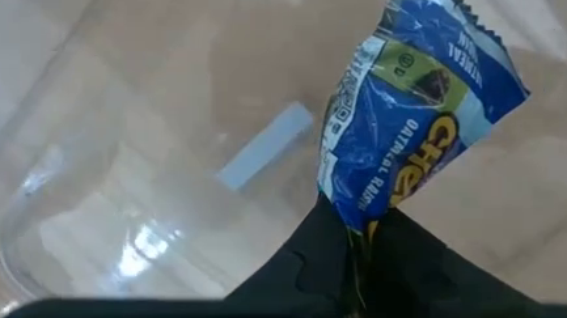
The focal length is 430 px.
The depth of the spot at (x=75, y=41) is 14.4 centimeters.
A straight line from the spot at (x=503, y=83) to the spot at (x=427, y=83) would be 1.7 centimeters long.
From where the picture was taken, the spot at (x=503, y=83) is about 8.0 centimeters away.
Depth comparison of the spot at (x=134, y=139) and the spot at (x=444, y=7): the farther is the spot at (x=134, y=139).
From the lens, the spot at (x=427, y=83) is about 7.8 centimeters away.
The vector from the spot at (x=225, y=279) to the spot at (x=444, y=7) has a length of 12.2 centimeters.
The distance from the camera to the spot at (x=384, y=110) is 7.8 centimeters.
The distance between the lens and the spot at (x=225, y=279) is 16.0 centimeters.
